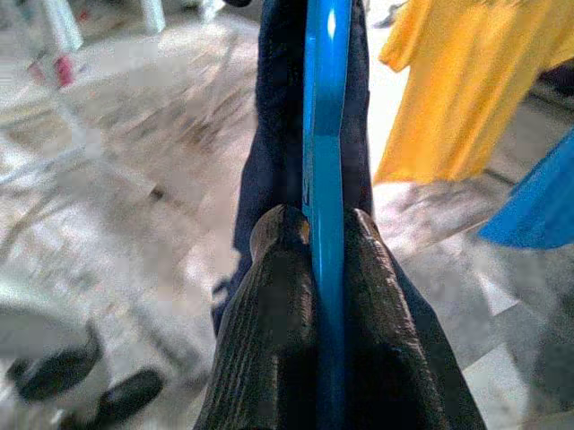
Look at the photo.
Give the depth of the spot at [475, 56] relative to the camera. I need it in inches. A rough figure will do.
31 inches
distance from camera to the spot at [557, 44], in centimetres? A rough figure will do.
81 centimetres
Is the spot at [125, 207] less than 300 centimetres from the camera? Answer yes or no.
Yes
